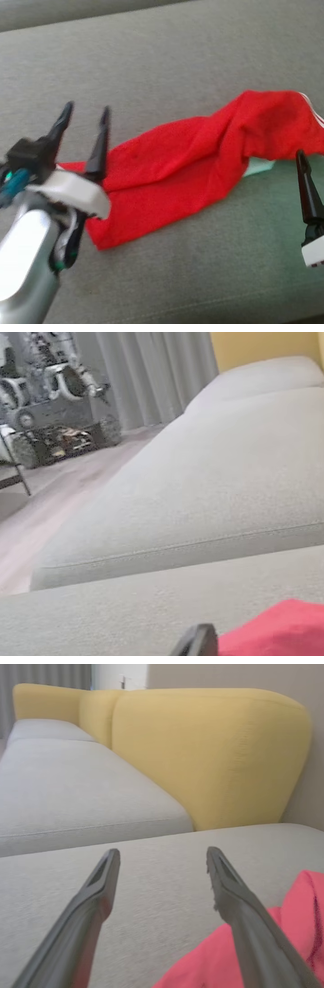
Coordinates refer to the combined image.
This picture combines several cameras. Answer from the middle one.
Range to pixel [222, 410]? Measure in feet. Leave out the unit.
4.8

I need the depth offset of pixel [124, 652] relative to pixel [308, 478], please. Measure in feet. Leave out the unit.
-1.1

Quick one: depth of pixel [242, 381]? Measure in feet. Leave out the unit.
6.9

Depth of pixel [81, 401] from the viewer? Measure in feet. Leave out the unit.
12.1

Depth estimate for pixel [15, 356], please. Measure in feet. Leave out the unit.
13.0

